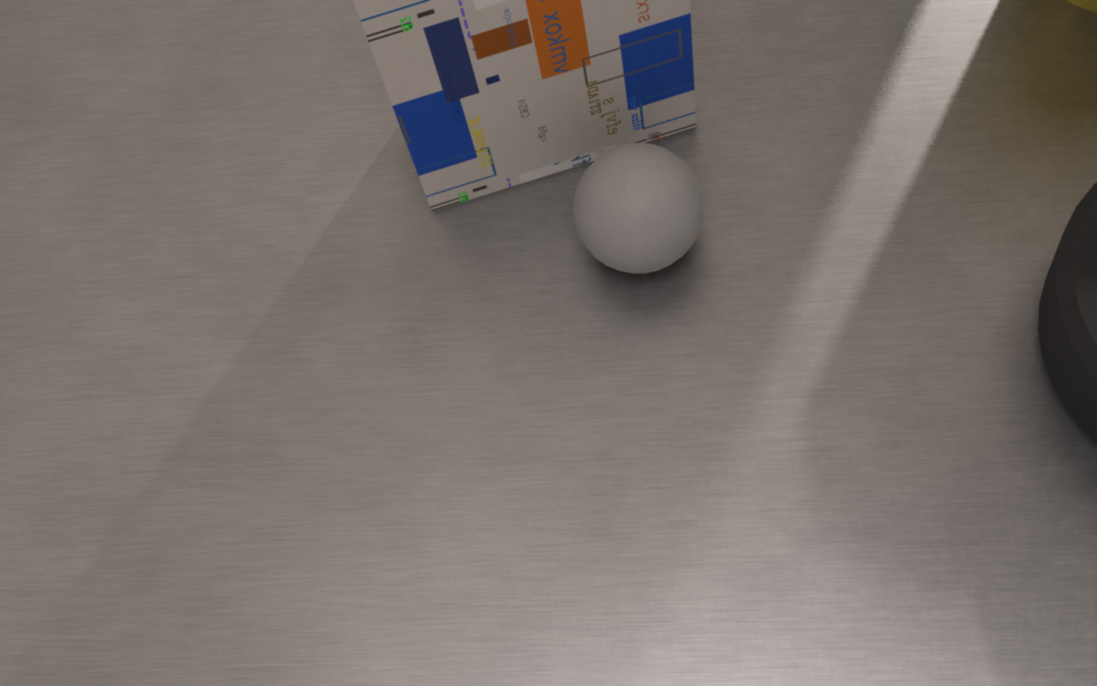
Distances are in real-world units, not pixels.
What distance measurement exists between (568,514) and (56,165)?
0.743ft

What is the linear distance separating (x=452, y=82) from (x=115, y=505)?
0.541 ft

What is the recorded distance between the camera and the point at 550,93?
427 mm

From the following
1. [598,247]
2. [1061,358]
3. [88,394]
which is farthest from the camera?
[88,394]

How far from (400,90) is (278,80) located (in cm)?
10.7

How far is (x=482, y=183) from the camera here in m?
0.457

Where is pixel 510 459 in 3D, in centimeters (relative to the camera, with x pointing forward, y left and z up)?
(42.0, 1.1, -3.5)

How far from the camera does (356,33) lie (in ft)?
1.646

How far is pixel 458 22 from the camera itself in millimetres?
388

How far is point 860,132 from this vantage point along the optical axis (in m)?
0.456

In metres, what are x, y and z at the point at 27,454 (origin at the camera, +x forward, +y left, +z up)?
(0.441, 0.164, -0.035)

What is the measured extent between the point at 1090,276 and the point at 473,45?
0.600 feet

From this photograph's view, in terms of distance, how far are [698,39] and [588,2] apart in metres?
0.095

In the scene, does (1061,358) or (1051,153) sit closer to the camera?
(1061,358)

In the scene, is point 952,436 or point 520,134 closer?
point 952,436

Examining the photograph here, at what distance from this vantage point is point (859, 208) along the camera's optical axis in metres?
0.444

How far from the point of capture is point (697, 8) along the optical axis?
1.600 ft

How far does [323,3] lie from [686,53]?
0.152m

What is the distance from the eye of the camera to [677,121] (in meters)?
0.457

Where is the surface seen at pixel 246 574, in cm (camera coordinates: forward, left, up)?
(41.4, 8.9, -6.8)

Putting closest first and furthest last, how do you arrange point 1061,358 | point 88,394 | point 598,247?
point 1061,358
point 598,247
point 88,394

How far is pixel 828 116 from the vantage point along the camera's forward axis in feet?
1.511

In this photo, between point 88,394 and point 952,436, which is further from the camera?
point 88,394
